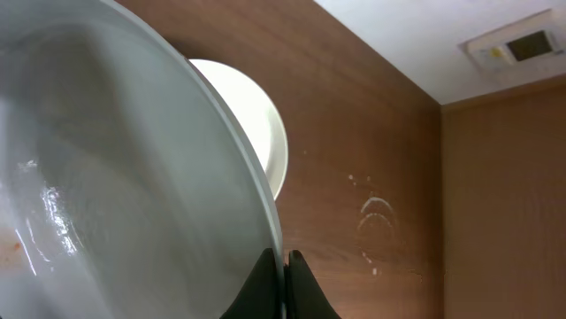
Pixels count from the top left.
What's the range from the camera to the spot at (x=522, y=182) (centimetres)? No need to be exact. 60 cm
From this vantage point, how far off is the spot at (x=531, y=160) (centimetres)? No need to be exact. 60 cm
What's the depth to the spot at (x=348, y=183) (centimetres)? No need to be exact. 49 cm
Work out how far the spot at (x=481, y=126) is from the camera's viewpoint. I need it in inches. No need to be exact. 27 in
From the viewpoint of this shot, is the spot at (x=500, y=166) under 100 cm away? Yes
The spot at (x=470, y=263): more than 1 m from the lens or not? No
